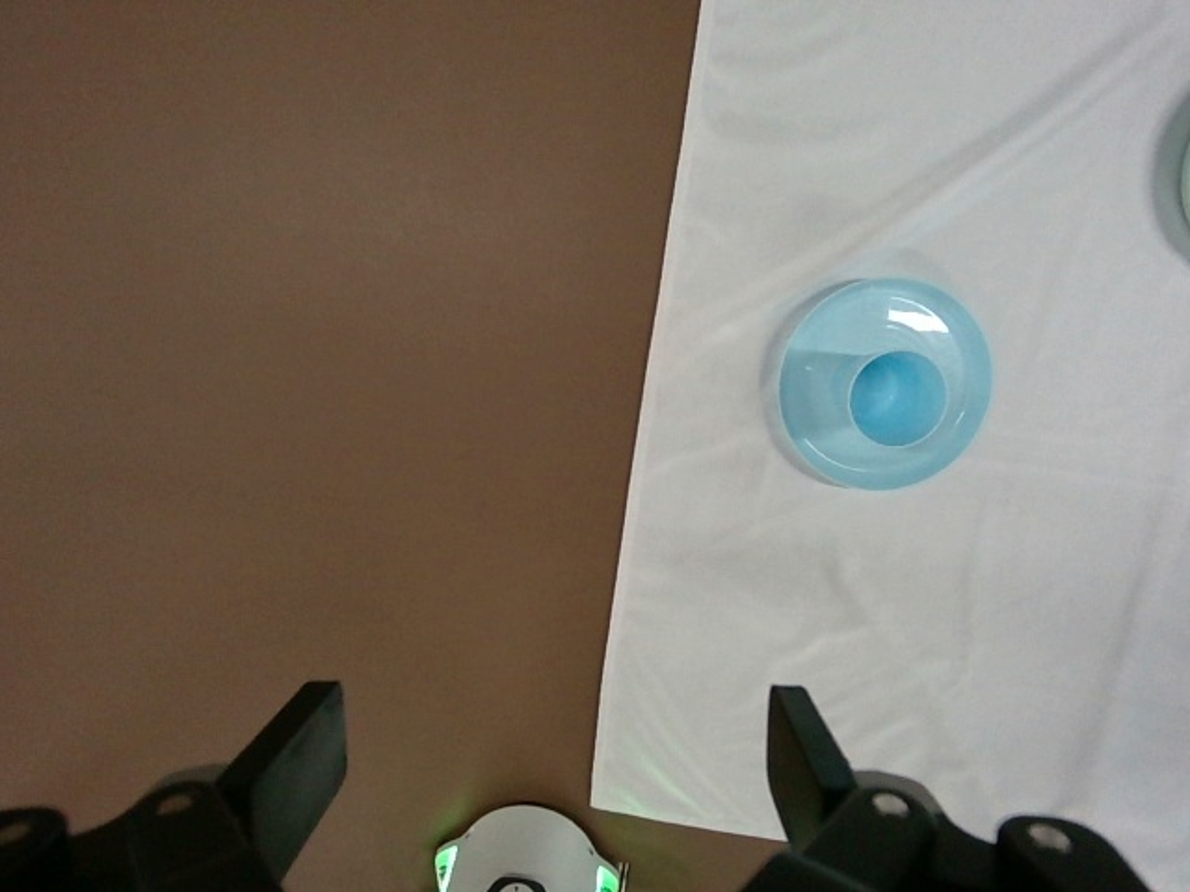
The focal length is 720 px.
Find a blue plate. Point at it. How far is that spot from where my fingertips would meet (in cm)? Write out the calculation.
Where the fingertips would meet: at (555, 726), depth ~ 16.4 cm
Blue plate: at (885, 370), depth ~ 60.4 cm
Forward = object depth - fingertip depth = 60.4 - 16.4 = 44.0 cm
Right of the fingertips ~ 25.0 cm
Down from the fingertips ~ -13.2 cm
Distance = sqrt(forward**2 + right**2 + down**2) = sqrt(44.0**2 + 25.0**2 + (-13.2)**2) = 52.3 cm
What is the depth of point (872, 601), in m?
0.67
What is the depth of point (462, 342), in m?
0.64
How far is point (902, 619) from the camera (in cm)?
67.4
